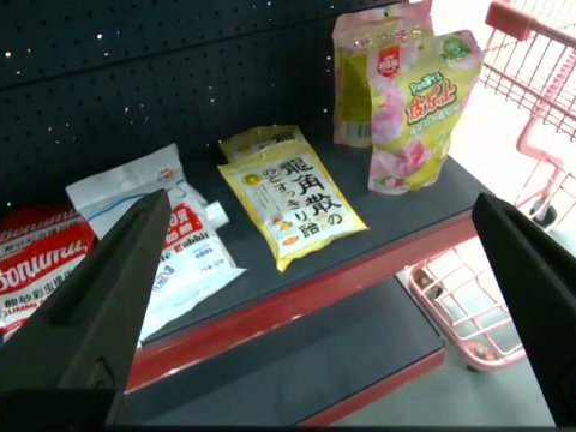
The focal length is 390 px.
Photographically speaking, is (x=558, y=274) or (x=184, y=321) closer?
(x=558, y=274)

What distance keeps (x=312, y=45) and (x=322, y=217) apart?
10.56 inches

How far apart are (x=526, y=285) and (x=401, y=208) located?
459 mm

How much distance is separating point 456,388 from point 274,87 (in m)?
0.75

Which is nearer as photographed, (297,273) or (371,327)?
(297,273)

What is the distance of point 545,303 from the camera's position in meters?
0.09

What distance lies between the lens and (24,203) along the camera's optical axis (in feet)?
1.80

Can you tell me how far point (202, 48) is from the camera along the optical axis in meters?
0.52

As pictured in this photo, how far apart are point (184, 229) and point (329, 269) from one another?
179 millimetres

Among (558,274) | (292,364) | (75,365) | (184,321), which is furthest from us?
(292,364)

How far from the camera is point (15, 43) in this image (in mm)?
429

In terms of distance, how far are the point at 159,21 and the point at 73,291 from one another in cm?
47.6

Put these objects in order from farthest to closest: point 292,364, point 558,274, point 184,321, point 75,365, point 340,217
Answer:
1. point 292,364
2. point 340,217
3. point 184,321
4. point 558,274
5. point 75,365

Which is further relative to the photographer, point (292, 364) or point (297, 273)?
point (292, 364)

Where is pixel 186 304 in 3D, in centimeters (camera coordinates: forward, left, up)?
(43.1, 11.1, -9.7)

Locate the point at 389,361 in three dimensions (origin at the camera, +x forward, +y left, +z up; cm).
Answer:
(78.3, -20.3, -29.4)

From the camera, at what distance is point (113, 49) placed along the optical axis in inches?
18.69

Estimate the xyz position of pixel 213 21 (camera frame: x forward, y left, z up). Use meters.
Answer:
(0.503, 0.095, 0.247)

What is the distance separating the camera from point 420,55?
47.9cm

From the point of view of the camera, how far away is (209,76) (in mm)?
547

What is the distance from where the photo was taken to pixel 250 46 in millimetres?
546

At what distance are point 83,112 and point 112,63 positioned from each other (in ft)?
0.24

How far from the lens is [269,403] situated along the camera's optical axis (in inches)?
28.75
